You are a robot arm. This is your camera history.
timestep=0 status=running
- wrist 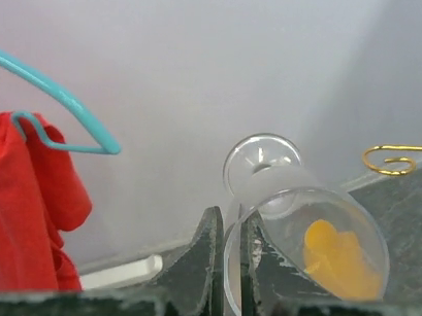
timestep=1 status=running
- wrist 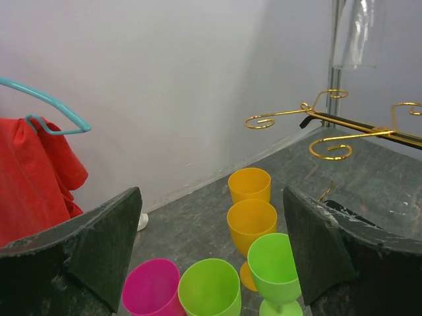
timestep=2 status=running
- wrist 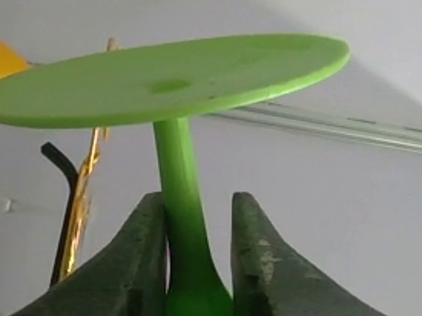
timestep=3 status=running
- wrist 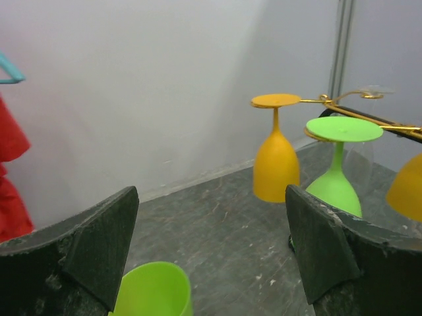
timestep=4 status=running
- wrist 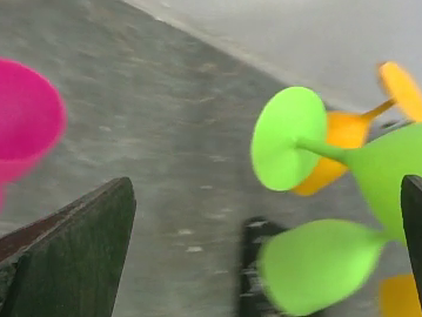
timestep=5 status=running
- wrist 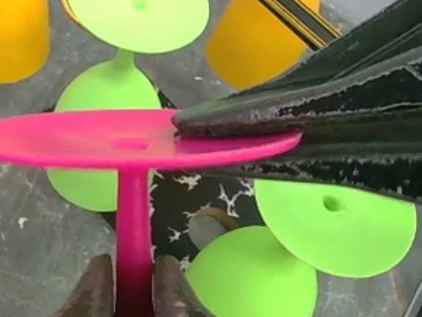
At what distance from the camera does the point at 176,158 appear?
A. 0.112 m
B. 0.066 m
A
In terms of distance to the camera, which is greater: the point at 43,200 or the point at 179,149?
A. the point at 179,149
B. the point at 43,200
B
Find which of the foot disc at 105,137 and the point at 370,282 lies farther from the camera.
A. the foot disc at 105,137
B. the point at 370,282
B
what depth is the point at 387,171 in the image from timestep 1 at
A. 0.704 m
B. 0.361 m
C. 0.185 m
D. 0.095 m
A
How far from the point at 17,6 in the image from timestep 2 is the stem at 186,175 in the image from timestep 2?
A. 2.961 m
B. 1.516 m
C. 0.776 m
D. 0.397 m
C
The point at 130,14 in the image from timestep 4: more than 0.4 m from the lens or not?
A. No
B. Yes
B
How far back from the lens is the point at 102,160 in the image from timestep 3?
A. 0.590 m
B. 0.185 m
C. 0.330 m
A
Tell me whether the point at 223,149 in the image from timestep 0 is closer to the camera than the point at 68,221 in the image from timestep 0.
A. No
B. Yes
A
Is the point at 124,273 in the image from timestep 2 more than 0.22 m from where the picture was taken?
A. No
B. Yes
A
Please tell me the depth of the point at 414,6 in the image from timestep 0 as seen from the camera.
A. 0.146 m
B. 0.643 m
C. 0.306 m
B
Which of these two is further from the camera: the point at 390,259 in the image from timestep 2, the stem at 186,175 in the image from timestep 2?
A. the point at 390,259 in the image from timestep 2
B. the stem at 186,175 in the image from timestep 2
A
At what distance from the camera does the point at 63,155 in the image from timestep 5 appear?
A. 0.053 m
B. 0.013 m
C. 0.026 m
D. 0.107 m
D
